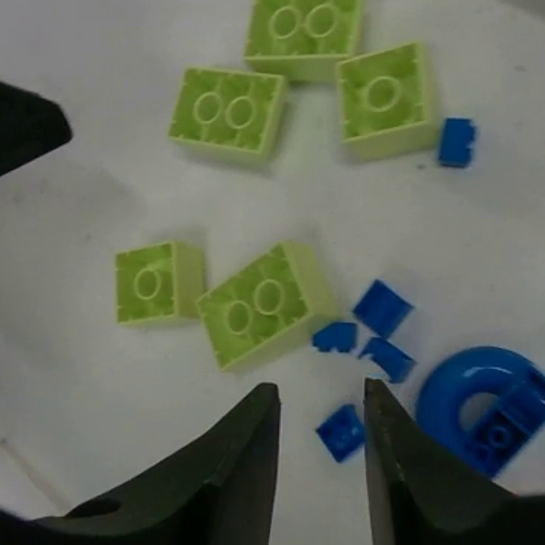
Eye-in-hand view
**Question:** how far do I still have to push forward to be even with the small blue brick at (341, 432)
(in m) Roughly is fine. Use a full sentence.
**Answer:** Measured along the approach axis, the fingertips are short of the small blue brick at (341, 432) by 0.03 m.

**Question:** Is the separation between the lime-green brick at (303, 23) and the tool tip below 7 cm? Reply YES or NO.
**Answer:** NO.

